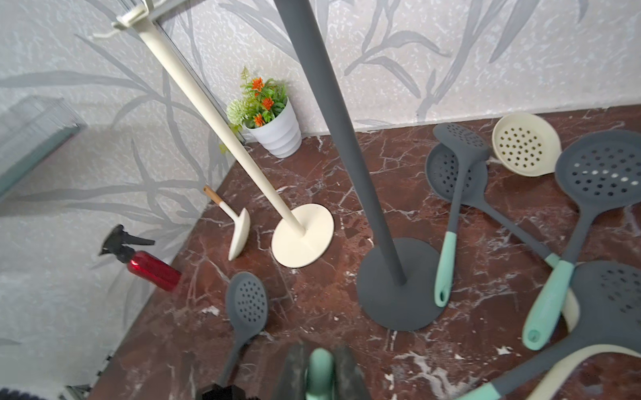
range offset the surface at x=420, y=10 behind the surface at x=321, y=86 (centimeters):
28.4
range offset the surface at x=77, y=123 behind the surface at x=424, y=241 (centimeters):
6.8
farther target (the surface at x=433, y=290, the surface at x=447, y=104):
surface at x=447, y=104
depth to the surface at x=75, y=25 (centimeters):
57.6
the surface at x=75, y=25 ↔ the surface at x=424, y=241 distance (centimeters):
81.8
